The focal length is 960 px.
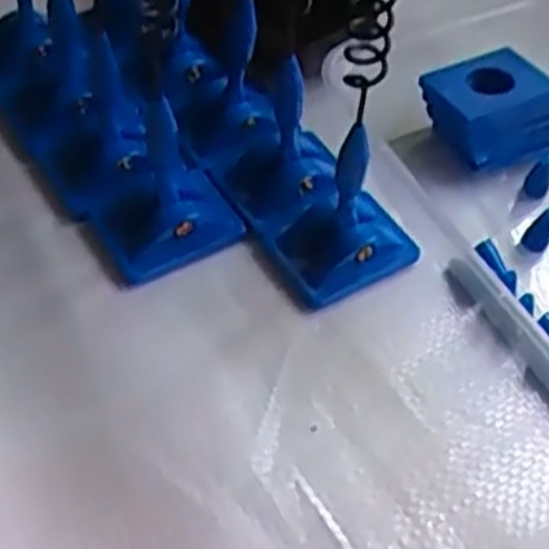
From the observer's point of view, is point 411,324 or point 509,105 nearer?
point 411,324

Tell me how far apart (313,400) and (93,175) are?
0.378 feet

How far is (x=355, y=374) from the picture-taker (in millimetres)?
302

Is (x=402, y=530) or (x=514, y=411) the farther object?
(x=514, y=411)

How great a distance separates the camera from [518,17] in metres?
0.432

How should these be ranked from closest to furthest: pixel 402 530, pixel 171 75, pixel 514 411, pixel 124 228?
pixel 402 530 < pixel 514 411 < pixel 124 228 < pixel 171 75

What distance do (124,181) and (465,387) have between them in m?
0.135

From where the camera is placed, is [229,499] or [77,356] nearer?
[229,499]

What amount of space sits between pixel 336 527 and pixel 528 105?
0.582 ft

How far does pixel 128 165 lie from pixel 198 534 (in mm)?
136

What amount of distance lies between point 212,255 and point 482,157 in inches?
4.19

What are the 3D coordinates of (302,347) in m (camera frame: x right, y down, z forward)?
(0.009, 0.023, 0.308)

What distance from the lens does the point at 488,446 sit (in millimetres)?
287

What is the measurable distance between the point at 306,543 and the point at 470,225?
0.458 feet

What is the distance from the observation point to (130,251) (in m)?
0.321

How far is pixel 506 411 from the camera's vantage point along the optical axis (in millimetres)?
296

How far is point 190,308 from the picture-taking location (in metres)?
0.315

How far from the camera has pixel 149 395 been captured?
0.953 ft

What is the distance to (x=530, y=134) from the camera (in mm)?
357

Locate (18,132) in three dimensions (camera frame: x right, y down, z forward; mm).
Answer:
(-97, -54, 361)

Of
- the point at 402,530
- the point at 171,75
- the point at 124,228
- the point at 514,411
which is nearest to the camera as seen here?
the point at 402,530

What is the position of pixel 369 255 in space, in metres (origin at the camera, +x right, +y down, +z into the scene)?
(0.031, -0.006, 0.319)

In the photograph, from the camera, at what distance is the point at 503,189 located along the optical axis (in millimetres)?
356
